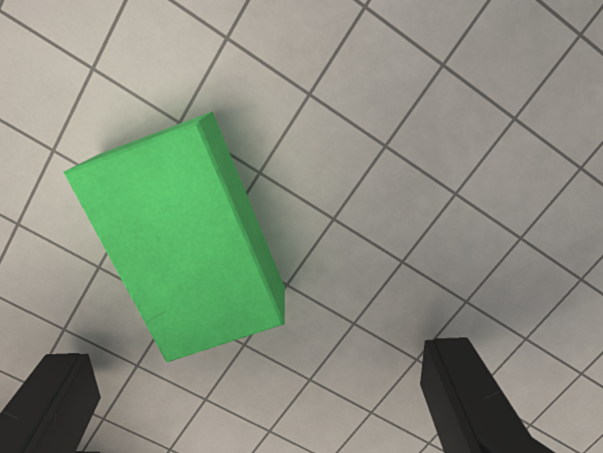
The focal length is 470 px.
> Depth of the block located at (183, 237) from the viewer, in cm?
Approximately 9.6 cm.
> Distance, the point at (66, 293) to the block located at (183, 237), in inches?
Close to 1.8 in.
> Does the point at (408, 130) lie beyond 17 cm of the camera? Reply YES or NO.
NO
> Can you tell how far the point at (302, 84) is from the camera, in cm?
I'd say 10.5 cm.
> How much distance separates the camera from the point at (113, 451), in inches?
The point at (113, 451) sits about 5.4 in away.
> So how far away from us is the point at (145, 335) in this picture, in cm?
Somewhere near 12.5 cm.
